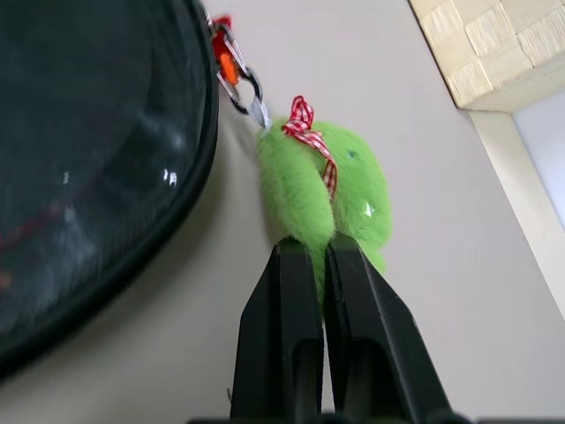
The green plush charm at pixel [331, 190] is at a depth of 4 in.
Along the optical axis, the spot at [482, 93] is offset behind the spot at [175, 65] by 7 in.
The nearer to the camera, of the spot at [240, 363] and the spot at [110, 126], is the spot at [240, 363].
